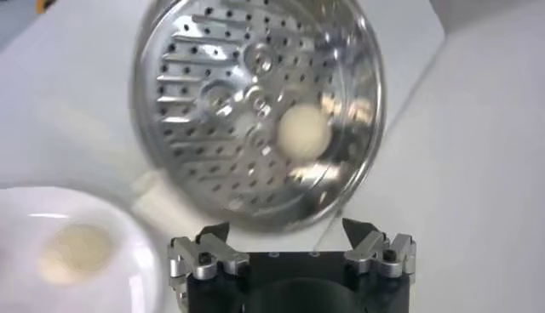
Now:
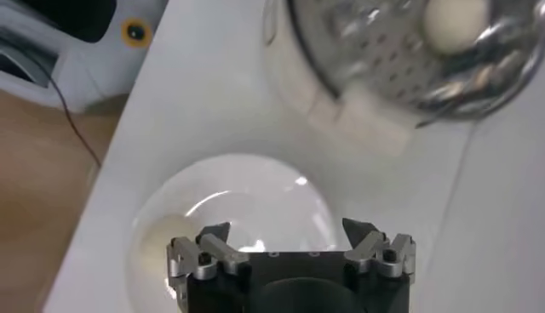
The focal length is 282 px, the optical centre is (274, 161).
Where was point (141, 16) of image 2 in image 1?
out of view
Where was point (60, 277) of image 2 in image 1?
out of view
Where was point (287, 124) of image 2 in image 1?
[144, 170]
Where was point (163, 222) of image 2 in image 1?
out of view
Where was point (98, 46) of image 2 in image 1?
out of view
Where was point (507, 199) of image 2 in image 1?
hidden
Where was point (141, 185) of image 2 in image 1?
out of view
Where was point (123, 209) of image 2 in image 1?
out of view
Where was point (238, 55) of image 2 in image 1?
[111, 89]
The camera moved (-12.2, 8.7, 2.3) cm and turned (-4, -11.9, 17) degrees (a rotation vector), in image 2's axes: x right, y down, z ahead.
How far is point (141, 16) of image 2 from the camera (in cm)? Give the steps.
Match in image 1: out of view, so can't triangulate
Depth by eye ≈ 82.5 cm
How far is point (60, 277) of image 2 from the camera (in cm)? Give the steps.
Match in image 1: out of view, so can't triangulate
Depth by eye ≈ 36.9 cm
